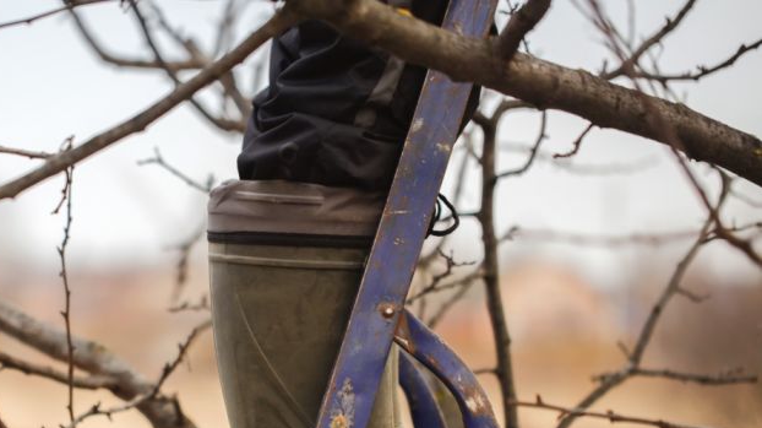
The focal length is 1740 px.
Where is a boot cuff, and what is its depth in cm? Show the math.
Pixel: (293, 209)
Edge pixels: (208, 206), (381, 211)
Span in the image = sqrt((381 - 208)^2 + (211 - 206)^2) = 173 px
Real span ≈ 15.3 cm
Depth = focal length * real span / span in the image = 1740 * 15.3 / 173 = 153.9 cm
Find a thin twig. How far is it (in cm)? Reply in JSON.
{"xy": [642, 421], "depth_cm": 168.1}
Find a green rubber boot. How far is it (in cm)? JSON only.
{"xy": [287, 396], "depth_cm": 157.0}
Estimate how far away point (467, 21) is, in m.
1.508
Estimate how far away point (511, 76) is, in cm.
133.3
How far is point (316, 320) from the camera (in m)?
1.552
